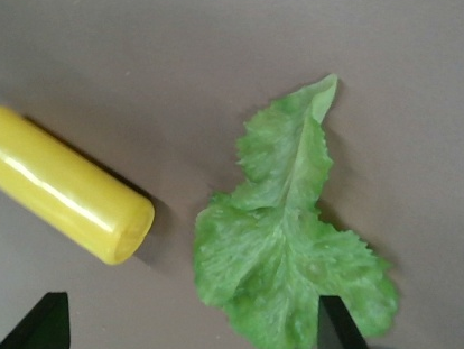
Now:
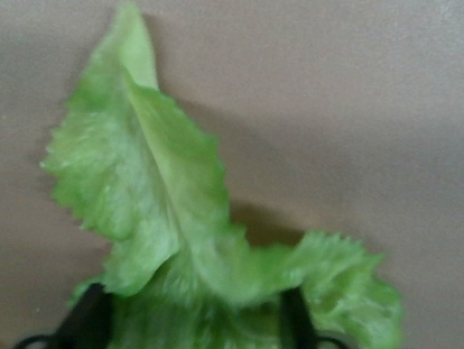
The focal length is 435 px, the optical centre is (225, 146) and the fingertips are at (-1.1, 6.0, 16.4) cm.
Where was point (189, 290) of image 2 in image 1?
[273, 229]
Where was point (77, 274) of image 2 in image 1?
[214, 185]
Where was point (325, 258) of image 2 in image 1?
[352, 252]
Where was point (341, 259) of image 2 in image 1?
[360, 258]
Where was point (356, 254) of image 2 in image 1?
[371, 261]
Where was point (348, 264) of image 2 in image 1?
[364, 263]
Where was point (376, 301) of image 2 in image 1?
[380, 290]
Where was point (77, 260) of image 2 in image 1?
[218, 177]
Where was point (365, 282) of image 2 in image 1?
[376, 277]
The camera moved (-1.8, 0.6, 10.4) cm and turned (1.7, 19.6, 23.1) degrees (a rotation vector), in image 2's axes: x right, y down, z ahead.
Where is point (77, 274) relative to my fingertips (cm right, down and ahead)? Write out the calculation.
In image 1: (214, 185)
Lens distortion: small
Corrected for the turn = (214, 185) rotated by (-1.7, -19.6, -23.1) degrees = (82, 233)
Parallax in y = 233 - 274 = -41 px
Pixels from centre = 233 - 146 = 87 px
Depth = (focal length * move down - pixels from centre * move ahead) / parallax = (435 * 0.6 - 87 * 10.4) / (-41) = (261 - 904.8) / (-41) = -643.8 / (-41) = 15.7 cm
Right of the camera = (x - centre x) * depth / focal length = (77 - 225) * 15.7 / 435 = -5.3 cm
Down from the camera = (y - centre y) * depth / focal length = (274 - 146) * 15.7 / 435 = 4.6 cm
Offset = (right, down, depth) - fingertips = (-5.3, 4.6, 15.7) - (-1.1, 6.0, 16.4) = (-4.2, -1.4, -0.7) cm
Between the fingers? maybe
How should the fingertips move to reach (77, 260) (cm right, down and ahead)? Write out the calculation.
In image 1: (218, 177)
Lens distortion: small
Corrected for the turn = (218, 177) rotated by (-1.7, -19.6, -23.1) degrees = (83, 223)
Parallax in y = 223 - 260 = -37 px
Pixels from centre = 223 - 146 = 77 px
Depth = (focal length * move down - pixels from centre * move ahead) / parallax = (435 * 0.6 - 77 * 10.4) / (-37) = (261 - 800.8) / (-37) = -539.8 / (-37) = 14.6 cm
Right of the camera = (x - centre x) * depth / focal length = (77 - 225) * 14.6 / 435 = -5.0 cm
Down from the camera = (y - centre y) * depth / focal length = (260 - 146) * 14.6 / 435 = 3.8 cm
Offset = (right, down, depth) - fingertips = (-5.0, 3.8, 14.6) - (-1.1, 6.0, 16.4) = (-3.9, -2.2, -1.8) cm
Between the fingers? no
